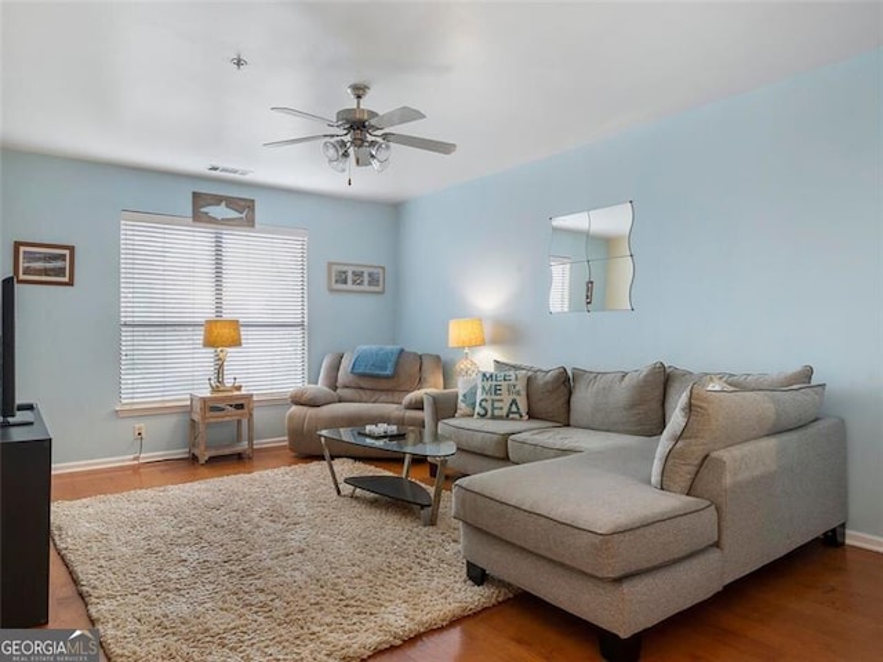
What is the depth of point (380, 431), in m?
3.72
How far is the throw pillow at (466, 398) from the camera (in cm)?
438.7
